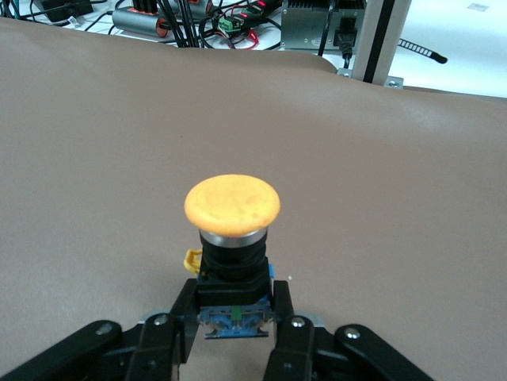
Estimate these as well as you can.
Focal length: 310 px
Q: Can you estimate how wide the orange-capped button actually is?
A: 1.5 inches
